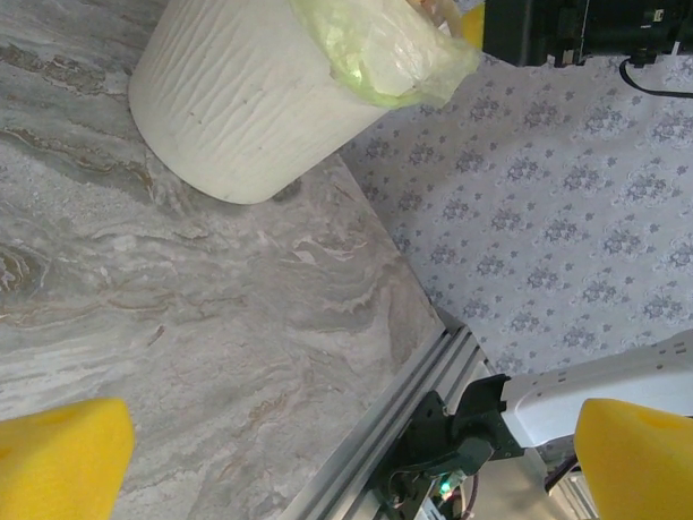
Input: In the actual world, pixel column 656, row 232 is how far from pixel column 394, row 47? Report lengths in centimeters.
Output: About 52.9 cm, straight-line.
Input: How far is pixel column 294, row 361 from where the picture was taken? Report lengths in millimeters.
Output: Close to 491 mm.
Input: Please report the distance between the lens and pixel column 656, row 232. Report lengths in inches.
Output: About 25.4 in from the camera.
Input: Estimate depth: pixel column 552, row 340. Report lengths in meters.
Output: Roughly 0.764 m from the viewpoint.
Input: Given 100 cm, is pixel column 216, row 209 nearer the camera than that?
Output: Yes.
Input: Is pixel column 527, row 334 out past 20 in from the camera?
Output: Yes.
